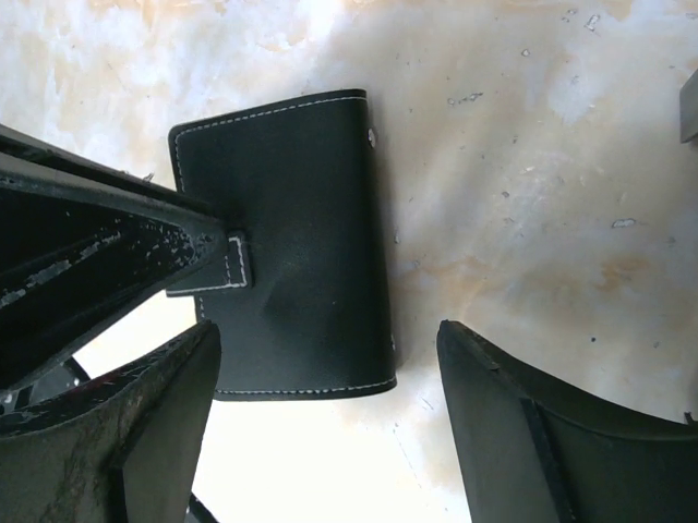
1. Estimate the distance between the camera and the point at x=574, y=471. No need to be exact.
approx. 7cm
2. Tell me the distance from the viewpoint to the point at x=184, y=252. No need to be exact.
approx. 15cm
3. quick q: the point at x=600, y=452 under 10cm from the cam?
yes
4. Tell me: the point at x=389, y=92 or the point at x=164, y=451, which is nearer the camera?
the point at x=164, y=451
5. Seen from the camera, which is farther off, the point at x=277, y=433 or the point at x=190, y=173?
the point at x=277, y=433
